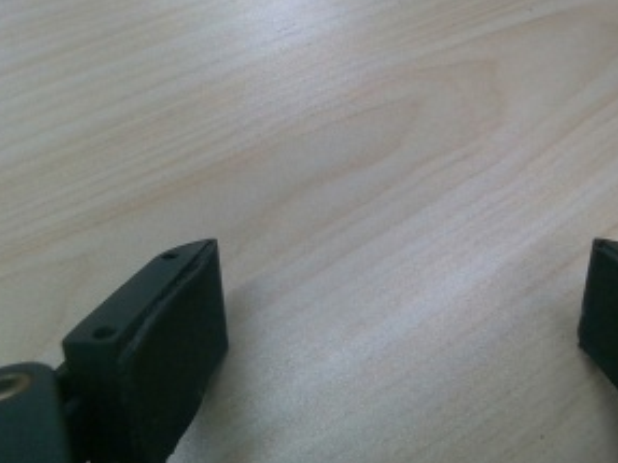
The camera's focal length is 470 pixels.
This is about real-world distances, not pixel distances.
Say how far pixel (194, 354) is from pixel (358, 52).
approximately 0.110 m

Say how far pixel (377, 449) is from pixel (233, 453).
approximately 0.030 m

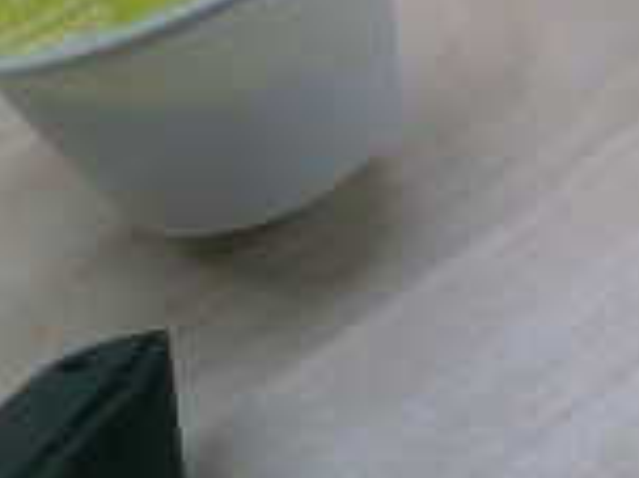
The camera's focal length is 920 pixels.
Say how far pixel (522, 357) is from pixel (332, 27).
approximately 0.046 m

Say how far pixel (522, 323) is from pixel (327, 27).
approximately 0.044 m

